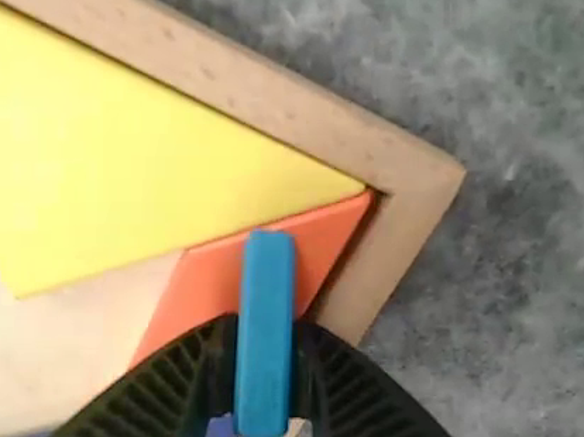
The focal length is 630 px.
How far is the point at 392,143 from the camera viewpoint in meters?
0.109

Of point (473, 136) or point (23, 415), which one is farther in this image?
point (23, 415)

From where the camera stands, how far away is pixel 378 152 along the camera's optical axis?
109mm

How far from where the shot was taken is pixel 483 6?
0.355 ft

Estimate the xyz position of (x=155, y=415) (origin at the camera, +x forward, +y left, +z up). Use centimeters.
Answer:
(9.7, 2.1, -3.0)

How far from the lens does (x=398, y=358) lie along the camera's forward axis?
0.445 feet

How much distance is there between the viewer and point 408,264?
0.118m

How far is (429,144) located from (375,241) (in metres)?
0.020

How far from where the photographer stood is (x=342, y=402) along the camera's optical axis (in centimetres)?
10.1

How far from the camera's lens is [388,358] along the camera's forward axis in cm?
13.6

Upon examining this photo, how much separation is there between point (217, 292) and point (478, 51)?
64mm

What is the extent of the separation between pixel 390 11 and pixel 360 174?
28 mm

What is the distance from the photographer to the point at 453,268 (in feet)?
0.418

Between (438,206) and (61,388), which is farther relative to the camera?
(61,388)

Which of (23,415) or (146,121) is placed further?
(23,415)

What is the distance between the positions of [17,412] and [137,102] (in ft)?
0.259

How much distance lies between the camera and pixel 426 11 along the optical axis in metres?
0.109

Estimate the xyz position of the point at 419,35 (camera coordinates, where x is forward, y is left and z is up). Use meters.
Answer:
(0.110, -0.022, 0.031)

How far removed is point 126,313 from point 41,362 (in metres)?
0.023

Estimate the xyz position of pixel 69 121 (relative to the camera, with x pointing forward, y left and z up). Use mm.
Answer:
(108, 37, 16)
